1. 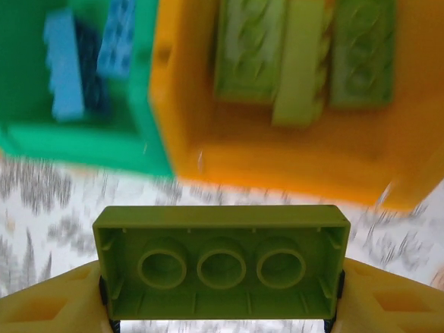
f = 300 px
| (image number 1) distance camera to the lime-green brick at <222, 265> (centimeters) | 8 |
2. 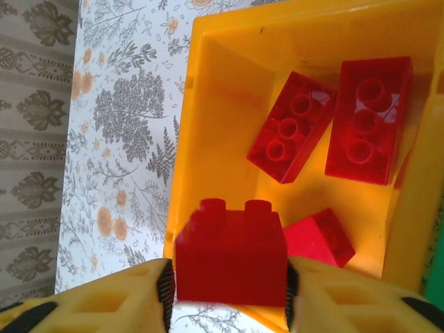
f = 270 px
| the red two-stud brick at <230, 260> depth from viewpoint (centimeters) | 8 |
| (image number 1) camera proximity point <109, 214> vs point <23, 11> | point <109, 214> |
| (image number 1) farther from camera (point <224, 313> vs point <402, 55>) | point <402, 55> |
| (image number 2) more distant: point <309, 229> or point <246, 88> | point <246, 88> |
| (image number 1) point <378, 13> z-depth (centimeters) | 16 |
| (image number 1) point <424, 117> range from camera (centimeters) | 13 |
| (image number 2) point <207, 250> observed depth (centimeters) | 8 |
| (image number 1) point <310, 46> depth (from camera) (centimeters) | 15 |
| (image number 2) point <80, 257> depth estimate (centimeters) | 41 |
